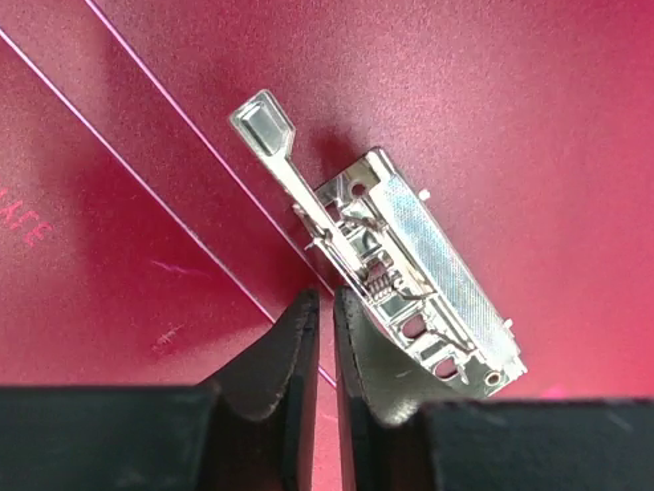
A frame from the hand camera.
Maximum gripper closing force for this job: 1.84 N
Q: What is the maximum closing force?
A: The maximum closing force is 1.84 N.
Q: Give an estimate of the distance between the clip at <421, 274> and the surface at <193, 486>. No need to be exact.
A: Looks like 120 millimeters.
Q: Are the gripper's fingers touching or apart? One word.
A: Apart
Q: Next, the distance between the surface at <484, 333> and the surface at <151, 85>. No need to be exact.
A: About 119 millimeters apart.
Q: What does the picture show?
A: A shiny metal clip mechanism with a lever lies on a red surface, with dark gripper fingers at the bottom edge.
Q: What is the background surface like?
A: It is a smooth, slightly shiny red surface with a pair of thin pale lines across it.
